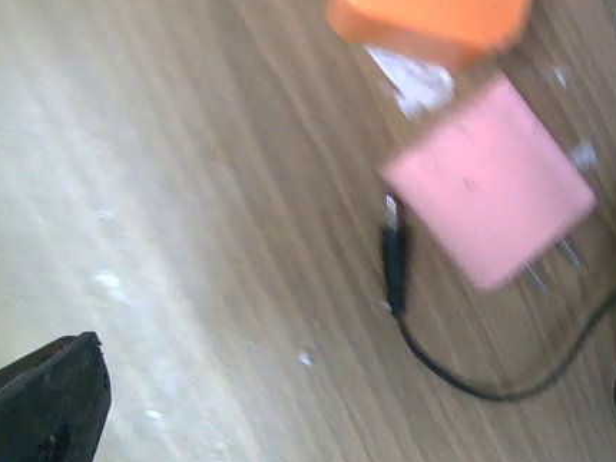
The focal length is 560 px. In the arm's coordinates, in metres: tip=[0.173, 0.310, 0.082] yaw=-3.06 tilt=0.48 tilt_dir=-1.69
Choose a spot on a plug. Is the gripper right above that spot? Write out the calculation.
Plug: at (396, 248)
Spot straight below the gripper: (339, 283)
Error right in the picture ~ 0.016 m
Error up in the picture ~ 0.011 m
Picture right, in the arm's axes = (cos(yaw), sin(yaw)) = (cos(-3.06), sin(-3.06)) = (-0.997, -0.082)
Picture up, in the arm's axes = (-sin(yaw), cos(yaw)) = (0.082, -0.997)
Move = error right * picture right + error up * picture up = 0.016 * (-0.997, -0.082) + 0.011 * (0.082, -0.997) = (-0.015, -0.012) m
New position = tip + move = (0.173, 0.310) + (-0.015, -0.012) = (0.158, 0.298) m
Length of the move = sqrt((-0.015)**2 + (-0.012)**2) = 0.019 m
Lined up (within 0.02 m)? 0.019 < 0.02, so yes
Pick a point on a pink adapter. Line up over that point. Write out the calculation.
Pink adapter: at (489, 180)
Spot straight below the gripper: (339, 283)
Error right in the picture ~ 0.037 m
Error up in the picture ~ 0.031 m
Picture right, in the arm's axes = (cos(yaw), sin(yaw)) = (cos(-3.06), sin(-3.06)) = (-0.997, -0.082)
Picture up, in the arm's axes = (-sin(yaw), cos(yaw)) = (0.082, -0.997)
Move = error right * picture right + error up * picture up = 0.037 * (-0.997, -0.082) + 0.031 * (0.082, -0.997) = (-0.034, -0.034) m
New position = tip + move = (0.173, 0.310) + (-0.034, -0.034) = (0.139, 0.276) m
Length of the move = sqrt((-0.034)**2 + (-0.034)**2) = 0.048 m
Already lined up (within 0.02 m)? 0.048 >= 0.02, so no
